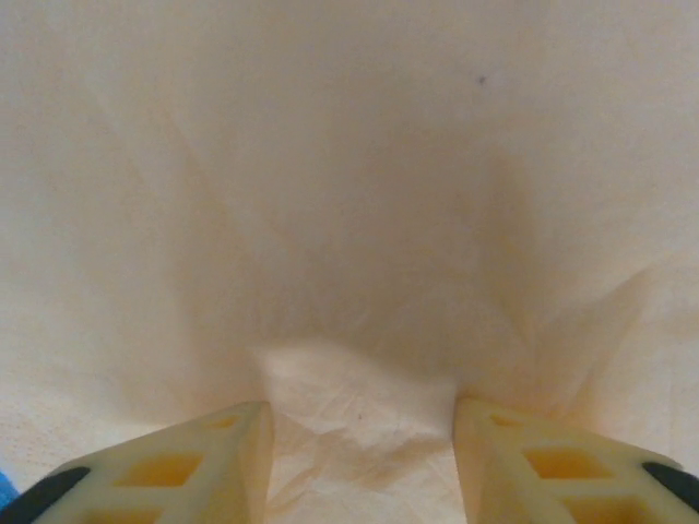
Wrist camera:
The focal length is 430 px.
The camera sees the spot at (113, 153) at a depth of 3.0 inches.
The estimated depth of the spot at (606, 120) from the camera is 2.9 inches.
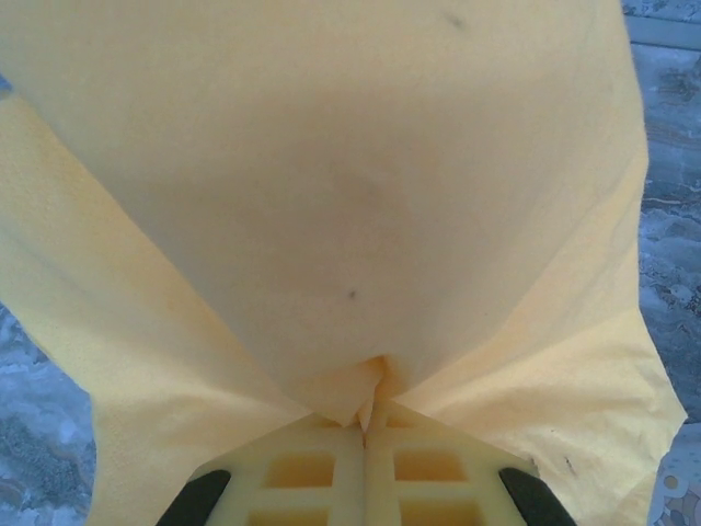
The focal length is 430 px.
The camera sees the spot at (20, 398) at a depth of 11.2 inches.
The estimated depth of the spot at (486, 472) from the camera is 2.4 inches.
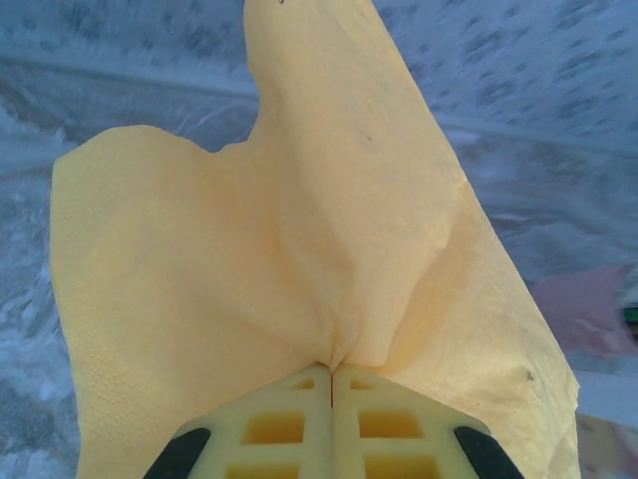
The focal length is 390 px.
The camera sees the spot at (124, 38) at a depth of 16.2 inches.
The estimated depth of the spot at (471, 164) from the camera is 19.2 inches.
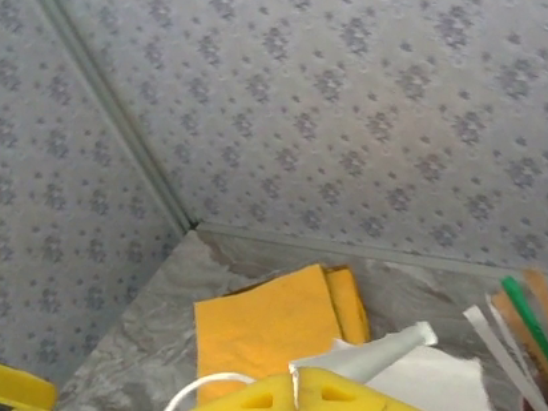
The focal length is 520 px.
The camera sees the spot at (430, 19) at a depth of 21.6 inches.
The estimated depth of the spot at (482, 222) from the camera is 27.9 inches.
